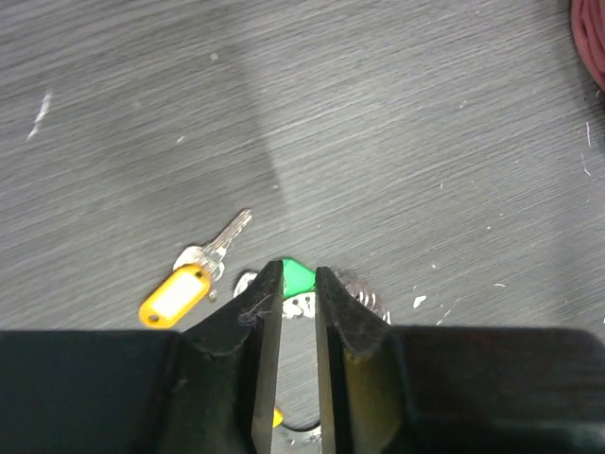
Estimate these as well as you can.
If a robot used the green key at (299, 278)'s position as its estimate of where the yellow key at (187, 284) is, which way would that estimate be off in the image, left or right?
Answer:
right
If the green key at (299, 278) were moved halfway toward the yellow key at (187, 284), would it then be right of the yellow key at (187, 284) in the camera's view?
Answer:
yes
To shove the gold-orange key at (198, 267) toward the middle of the image, which side of it do you press on, left or right?
Answer:
left
